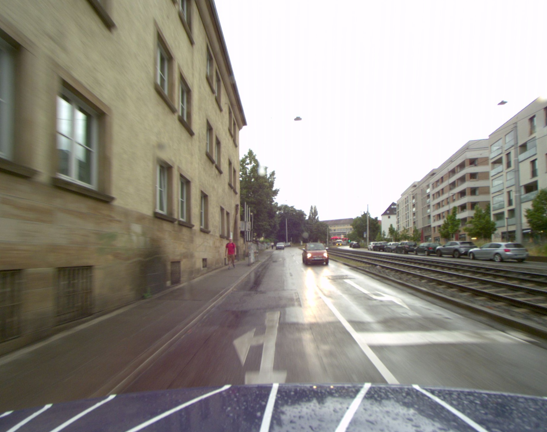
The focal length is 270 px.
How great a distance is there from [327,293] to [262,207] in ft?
106

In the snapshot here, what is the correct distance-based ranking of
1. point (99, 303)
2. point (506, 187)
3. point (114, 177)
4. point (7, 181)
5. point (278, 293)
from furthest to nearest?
1. point (506, 187)
2. point (278, 293)
3. point (114, 177)
4. point (99, 303)
5. point (7, 181)

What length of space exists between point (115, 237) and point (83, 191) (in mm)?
1091

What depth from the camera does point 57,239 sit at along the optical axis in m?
4.50

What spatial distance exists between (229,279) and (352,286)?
5462 mm

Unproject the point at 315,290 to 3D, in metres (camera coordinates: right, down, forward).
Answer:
(1.35, 2.40, 8.44)

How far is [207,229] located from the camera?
44.0 ft

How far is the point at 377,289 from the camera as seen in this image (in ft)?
26.8

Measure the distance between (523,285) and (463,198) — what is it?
5919cm

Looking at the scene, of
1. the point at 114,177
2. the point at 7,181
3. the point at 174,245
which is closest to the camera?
the point at 7,181

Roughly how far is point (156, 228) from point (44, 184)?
149 inches

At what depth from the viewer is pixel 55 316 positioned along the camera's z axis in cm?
441

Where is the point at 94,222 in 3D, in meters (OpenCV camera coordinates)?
(-3.53, 0.14, 5.41)

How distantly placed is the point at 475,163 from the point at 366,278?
191ft

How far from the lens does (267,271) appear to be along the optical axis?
15.9 meters

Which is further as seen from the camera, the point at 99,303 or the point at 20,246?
the point at 99,303

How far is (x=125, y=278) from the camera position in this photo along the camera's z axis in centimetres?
629

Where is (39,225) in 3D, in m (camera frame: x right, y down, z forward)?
(-3.57, 0.16, 4.20)

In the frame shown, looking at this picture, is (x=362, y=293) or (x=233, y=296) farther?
(x=233, y=296)

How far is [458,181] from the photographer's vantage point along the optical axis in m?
57.8

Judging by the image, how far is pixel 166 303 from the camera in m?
7.13

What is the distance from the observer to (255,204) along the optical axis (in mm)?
39786
